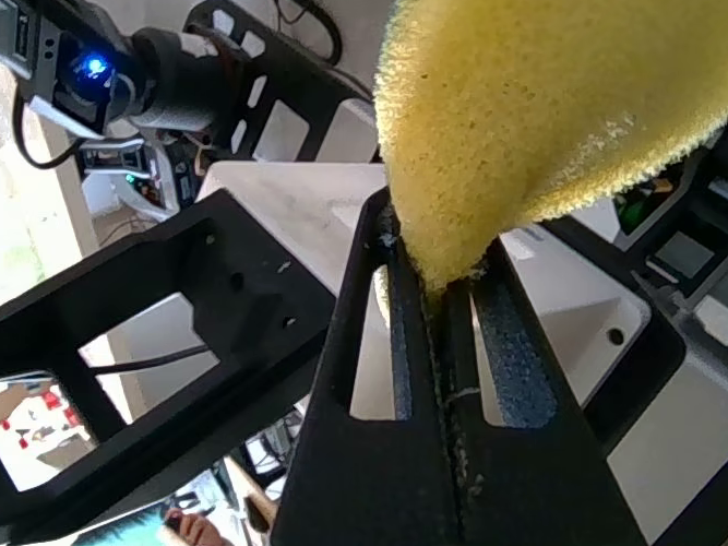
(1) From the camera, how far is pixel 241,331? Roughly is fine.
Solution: about 0.29 metres
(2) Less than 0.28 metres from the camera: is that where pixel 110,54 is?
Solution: nope
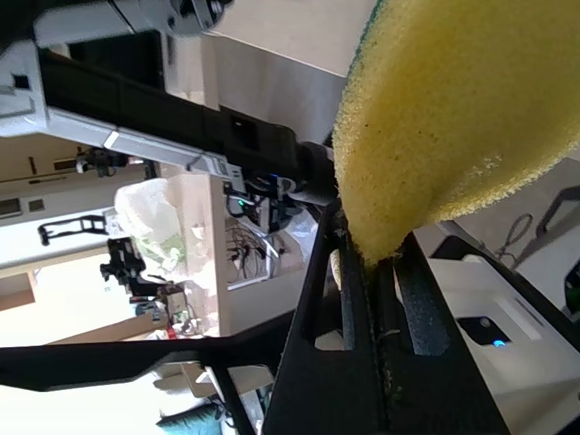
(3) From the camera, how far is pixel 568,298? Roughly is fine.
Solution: about 1.06 metres
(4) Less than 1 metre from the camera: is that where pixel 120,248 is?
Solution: nope
